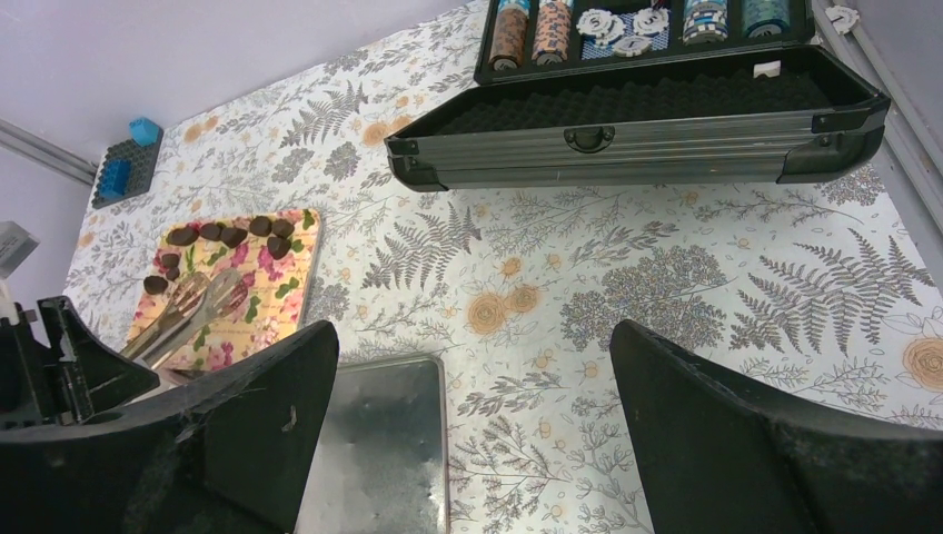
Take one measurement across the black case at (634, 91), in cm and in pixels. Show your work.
True size ≈ 35.5 cm
Edges: (457, 95), (873, 86)
Size in the image = sqrt((873 - 457)^2 + (95 - 86)^2) = 416 px
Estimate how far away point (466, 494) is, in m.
0.45
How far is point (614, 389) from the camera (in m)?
0.43
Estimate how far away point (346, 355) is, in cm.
54.6
